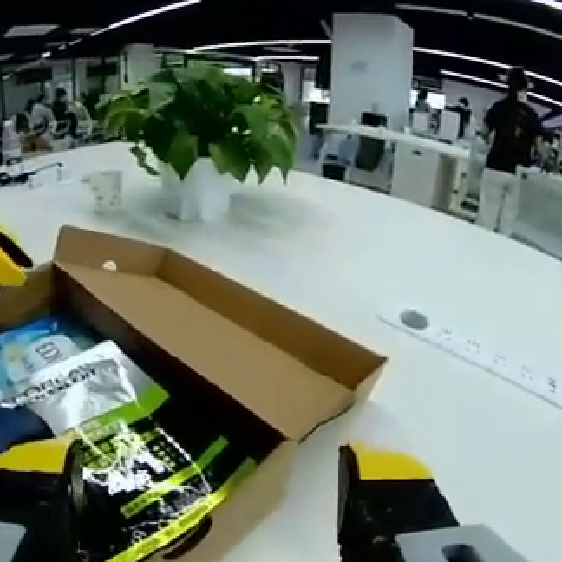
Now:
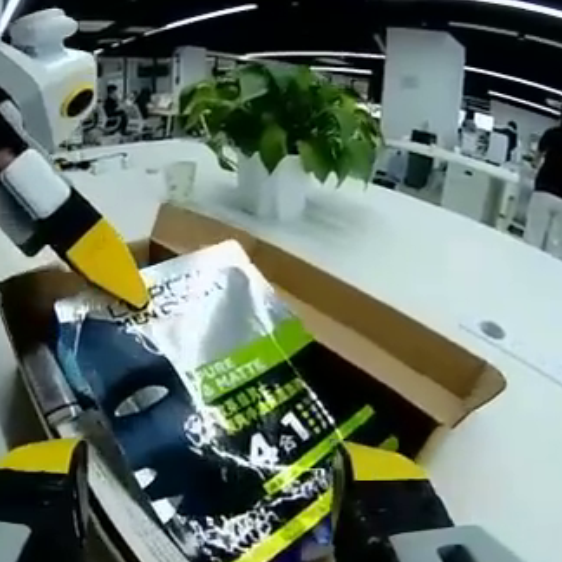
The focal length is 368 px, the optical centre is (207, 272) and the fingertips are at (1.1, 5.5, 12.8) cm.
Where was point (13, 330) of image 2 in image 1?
out of view
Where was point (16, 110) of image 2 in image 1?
out of view
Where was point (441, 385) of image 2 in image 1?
[341, 385]
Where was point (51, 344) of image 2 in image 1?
out of view
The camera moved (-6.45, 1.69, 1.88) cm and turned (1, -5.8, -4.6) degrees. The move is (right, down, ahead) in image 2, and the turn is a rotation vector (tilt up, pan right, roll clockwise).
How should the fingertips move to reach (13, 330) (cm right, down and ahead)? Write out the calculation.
Same point in image 1: out of view, so can't triangulate
Depth by eye ≈ 27.9 cm
Right of the camera ≈ -16.5 cm
Down from the camera ≈ 4.9 cm
Offset = (right, down, depth) - fingertips = (-16.5, 4.9, 27.9) - (1.1, 5.5, 12.8) = (-17.6, -0.6, 15.1) cm
Between the fingers? no
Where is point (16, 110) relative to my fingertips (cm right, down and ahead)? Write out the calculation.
Same point in image 1: out of view, so can't triangulate
Depth by eye ≈ 15.9 cm
Right of the camera ≈ -9.9 cm
Down from the camera ≈ -8.5 cm
Offset = (right, down, depth) - fingertips = (-9.9, -8.5, 15.9) - (1.1, 5.5, 12.8) = (-11.0, -14.0, 3.1) cm
Between the fingers? no
